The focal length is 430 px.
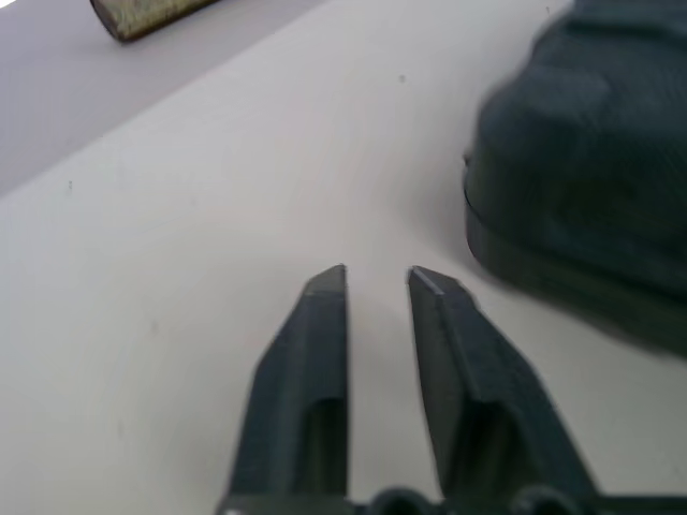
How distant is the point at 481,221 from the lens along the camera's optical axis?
0.13 m

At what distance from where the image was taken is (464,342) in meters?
0.07

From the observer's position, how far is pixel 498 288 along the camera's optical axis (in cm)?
13.7

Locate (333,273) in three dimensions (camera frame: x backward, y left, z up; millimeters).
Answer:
(-91, 2, -3)

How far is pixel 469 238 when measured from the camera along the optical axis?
0.14m

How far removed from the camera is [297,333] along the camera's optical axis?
0.230 ft

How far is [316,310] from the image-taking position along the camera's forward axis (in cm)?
7.4

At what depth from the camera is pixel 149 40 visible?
1.115 feet

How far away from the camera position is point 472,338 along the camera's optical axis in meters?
0.07

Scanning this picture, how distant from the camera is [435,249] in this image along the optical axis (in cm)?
14.5

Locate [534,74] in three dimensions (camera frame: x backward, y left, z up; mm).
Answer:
(-122, -56, 54)

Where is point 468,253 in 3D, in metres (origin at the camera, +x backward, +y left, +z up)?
(-0.145, -0.043, 0.001)
